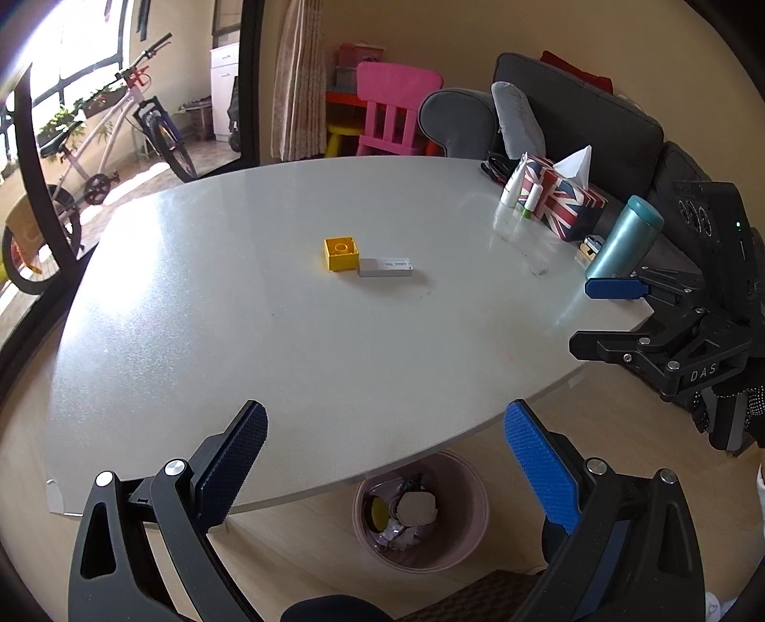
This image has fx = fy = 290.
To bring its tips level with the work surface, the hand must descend 9 centimeters.
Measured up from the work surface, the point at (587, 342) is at 11 centimeters.
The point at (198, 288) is 0 centimeters above the work surface.
